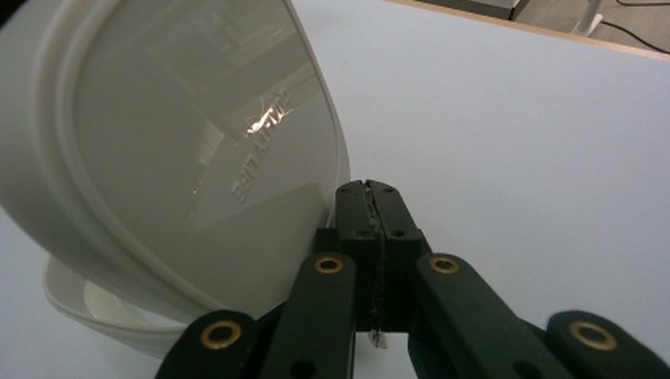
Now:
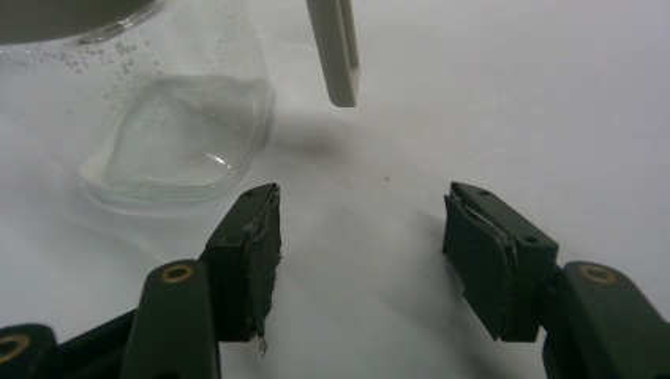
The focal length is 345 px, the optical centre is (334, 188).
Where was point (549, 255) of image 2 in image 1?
on the gripper
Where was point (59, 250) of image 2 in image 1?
out of view
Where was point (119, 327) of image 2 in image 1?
on the gripper
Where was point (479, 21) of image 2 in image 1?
[489, 233]
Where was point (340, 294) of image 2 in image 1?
out of view
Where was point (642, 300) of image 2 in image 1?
on the gripper
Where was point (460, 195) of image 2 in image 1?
on the gripper
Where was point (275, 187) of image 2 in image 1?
on the gripper
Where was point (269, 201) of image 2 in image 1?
on the gripper
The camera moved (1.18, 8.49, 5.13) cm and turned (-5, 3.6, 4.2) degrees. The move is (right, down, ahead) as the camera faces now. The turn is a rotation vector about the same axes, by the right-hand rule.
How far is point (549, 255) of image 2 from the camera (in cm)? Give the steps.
Same point in image 1: it moves with the camera, so can't triangulate
Depth by eye: about 6.5 cm
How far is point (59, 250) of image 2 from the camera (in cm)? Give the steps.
Same point in image 1: out of view, so can't triangulate
Depth by eye: about 12.4 cm
